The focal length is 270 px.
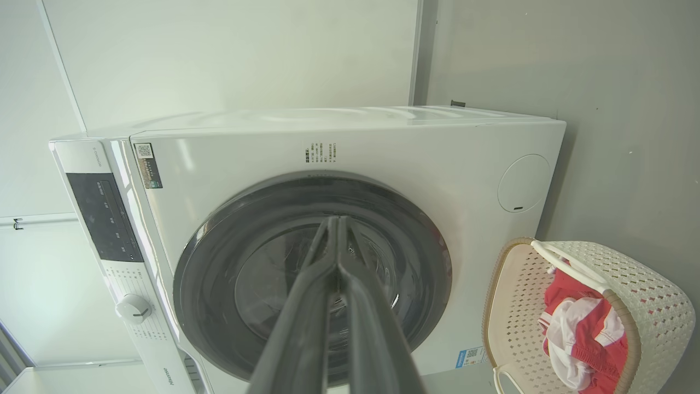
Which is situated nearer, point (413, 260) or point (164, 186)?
point (164, 186)

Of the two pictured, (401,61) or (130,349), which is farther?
(130,349)

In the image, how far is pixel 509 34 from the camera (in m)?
0.57

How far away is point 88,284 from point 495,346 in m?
1.73

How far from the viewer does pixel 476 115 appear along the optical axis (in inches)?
20.68

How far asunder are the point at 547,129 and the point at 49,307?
211.0 centimetres

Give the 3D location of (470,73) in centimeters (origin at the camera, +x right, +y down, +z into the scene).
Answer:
(32.1, -39.5, 71.1)

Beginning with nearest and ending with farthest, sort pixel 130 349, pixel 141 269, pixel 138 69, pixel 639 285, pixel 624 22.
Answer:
pixel 639 285 → pixel 624 22 → pixel 141 269 → pixel 138 69 → pixel 130 349

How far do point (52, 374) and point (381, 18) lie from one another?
94.24 inches

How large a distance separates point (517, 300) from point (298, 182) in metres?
0.46

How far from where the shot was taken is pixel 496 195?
18.32 inches

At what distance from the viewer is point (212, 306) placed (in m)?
0.46

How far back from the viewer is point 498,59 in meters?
0.60

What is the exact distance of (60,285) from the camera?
1.24 m

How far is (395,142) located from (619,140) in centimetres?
32.4

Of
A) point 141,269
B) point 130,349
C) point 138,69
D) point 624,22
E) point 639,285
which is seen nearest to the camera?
point 639,285

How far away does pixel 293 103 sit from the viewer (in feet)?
3.04

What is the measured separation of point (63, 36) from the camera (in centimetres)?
75.9

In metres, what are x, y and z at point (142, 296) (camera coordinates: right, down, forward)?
(-0.376, 0.137, 0.478)

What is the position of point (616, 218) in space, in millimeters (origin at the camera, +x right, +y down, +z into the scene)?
(399, -3, 389)

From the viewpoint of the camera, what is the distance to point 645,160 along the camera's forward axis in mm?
343

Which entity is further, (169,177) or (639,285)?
(169,177)

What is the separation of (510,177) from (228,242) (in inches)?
18.65
